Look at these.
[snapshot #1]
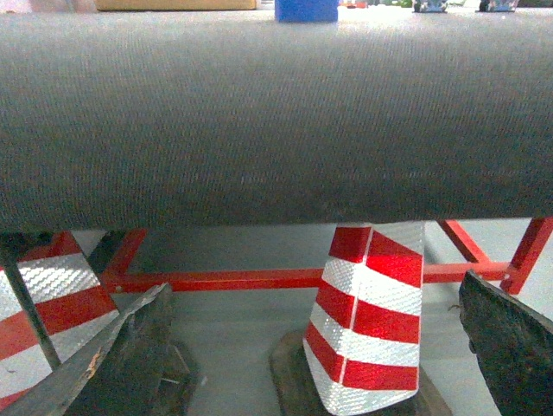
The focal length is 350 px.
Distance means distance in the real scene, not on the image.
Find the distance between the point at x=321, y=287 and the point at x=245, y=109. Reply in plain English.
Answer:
It comes to 62.0 cm.
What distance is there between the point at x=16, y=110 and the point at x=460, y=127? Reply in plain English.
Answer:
About 16.7 cm, straight-line.
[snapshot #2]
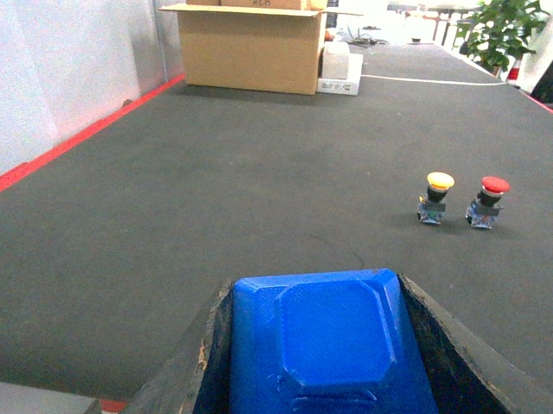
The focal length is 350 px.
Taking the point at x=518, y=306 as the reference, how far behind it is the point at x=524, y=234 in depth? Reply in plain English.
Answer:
About 12.1 cm.
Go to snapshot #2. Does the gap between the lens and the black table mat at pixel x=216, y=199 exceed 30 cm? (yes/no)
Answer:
yes
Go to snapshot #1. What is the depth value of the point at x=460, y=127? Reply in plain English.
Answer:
Depth: 13.5 cm.
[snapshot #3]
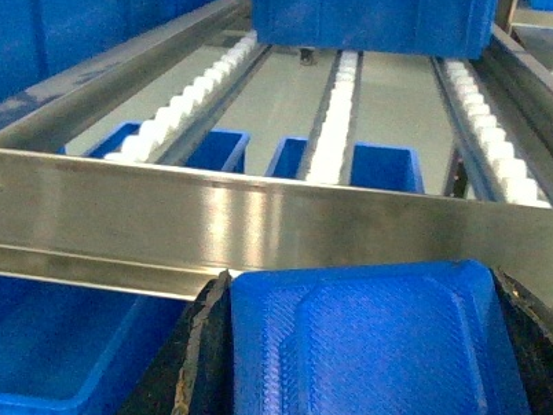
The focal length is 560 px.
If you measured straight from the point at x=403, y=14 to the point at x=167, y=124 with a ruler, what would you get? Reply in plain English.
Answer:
About 39.4 cm, straight-line.
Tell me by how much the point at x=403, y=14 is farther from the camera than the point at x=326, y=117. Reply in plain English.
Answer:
18.7 cm, approximately.
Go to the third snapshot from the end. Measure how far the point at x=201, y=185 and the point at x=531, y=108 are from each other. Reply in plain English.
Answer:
The distance is about 13.3 cm.
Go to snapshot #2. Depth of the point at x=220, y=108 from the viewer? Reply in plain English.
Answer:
I'd say 102.8 cm.
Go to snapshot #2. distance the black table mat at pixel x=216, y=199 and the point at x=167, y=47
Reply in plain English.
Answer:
89.7 cm or so.
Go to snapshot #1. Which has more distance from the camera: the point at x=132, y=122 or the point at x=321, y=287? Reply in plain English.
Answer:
The point at x=321, y=287 sits farther back.
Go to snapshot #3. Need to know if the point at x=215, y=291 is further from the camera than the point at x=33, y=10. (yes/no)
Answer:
no
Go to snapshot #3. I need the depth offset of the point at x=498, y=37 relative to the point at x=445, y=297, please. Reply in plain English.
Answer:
It's 68.4 cm farther away.
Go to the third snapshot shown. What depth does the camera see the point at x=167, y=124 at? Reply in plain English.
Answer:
Approximately 48.7 cm.
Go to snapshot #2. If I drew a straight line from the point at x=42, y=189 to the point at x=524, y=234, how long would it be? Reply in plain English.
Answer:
Roughly 83.4 cm.
